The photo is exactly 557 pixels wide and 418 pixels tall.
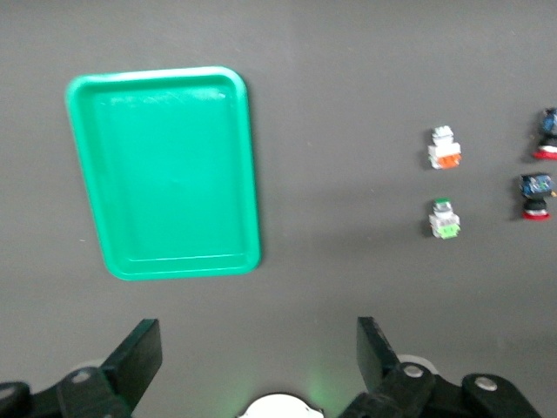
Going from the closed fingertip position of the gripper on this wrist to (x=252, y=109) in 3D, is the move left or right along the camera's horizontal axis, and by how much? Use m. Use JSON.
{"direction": "left", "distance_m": 0.034}

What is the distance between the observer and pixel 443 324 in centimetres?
64.8

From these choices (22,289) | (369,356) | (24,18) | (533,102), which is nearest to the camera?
(369,356)

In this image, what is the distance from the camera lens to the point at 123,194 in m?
0.565

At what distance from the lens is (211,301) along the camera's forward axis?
0.628 m

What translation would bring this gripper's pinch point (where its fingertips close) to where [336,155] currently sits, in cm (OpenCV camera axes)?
(10.0, -15.6, 38.6)

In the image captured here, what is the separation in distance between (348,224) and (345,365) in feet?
0.981

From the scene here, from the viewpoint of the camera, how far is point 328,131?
53.9 cm

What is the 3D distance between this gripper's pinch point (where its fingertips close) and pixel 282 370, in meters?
0.571

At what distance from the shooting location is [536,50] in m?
0.507

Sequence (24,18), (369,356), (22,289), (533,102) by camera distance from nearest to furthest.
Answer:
1. (369,356)
2. (24,18)
3. (533,102)
4. (22,289)

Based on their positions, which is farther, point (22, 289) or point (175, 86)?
point (22, 289)

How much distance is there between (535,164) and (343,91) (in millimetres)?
348

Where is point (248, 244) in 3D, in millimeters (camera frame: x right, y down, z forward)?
(-56, 54, 576)

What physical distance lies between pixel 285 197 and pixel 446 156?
0.861 ft

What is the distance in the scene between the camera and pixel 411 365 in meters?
0.108

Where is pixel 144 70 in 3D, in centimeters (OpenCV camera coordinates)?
(-20.7, -21.6, 50.8)

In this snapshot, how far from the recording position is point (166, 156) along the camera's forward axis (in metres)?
0.547

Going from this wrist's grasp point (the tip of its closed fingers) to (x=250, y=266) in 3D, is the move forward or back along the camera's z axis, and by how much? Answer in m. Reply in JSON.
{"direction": "forward", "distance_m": 0.411}

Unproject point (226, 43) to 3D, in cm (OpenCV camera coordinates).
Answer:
(-8.1, -25.2, 49.9)

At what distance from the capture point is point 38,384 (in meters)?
0.679

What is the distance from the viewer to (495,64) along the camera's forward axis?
51.2cm

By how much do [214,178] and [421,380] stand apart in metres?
0.495

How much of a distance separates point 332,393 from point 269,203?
1.399ft

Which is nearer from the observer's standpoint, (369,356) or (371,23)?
(369,356)

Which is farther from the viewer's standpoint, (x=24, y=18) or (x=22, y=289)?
(x=22, y=289)

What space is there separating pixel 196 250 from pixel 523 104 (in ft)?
1.929
